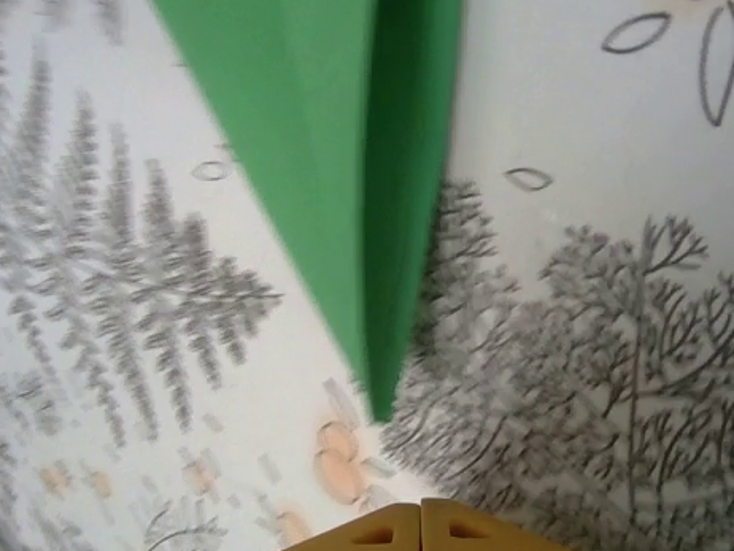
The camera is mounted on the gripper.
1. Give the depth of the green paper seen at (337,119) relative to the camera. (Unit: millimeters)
~76 millimeters
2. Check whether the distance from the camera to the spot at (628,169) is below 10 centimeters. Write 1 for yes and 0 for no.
1
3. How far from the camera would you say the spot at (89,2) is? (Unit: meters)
~0.127 meters
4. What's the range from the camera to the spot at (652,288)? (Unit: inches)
~2.7 inches
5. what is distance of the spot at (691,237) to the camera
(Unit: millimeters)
~65 millimeters
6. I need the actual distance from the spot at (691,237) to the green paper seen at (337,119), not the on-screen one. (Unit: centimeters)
~4.2 centimeters
